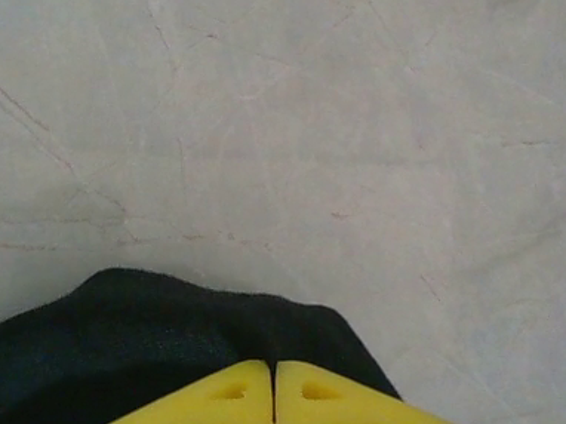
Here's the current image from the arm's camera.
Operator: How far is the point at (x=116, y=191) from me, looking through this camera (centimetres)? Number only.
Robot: 15.3
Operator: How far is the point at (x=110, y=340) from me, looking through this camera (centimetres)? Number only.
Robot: 13.9
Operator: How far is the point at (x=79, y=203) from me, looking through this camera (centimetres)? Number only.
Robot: 15.0
